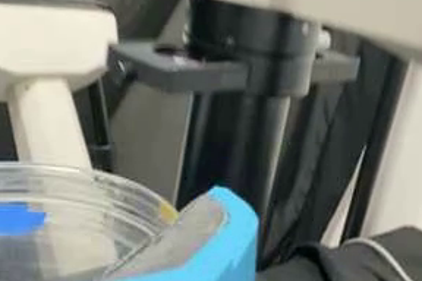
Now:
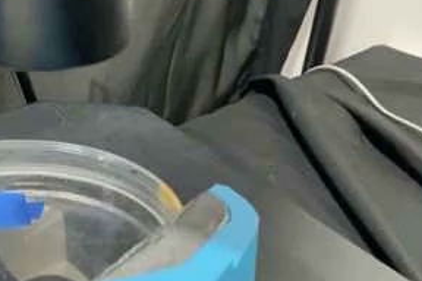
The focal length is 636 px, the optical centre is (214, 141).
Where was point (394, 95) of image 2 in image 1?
[420, 270]
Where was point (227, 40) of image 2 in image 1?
[275, 209]
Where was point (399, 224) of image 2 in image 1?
out of view
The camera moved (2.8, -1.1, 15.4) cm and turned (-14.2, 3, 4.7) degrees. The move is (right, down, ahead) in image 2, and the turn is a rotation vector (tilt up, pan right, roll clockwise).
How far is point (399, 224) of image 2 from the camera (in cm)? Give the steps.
Match in image 1: out of view, so can't triangulate
Depth ≈ 52.0 cm
